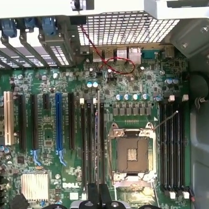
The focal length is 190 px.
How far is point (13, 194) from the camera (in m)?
0.317
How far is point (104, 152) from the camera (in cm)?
30.3
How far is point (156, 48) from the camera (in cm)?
28.3
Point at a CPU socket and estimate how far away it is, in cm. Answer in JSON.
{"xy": [132, 157], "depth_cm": 30.4}
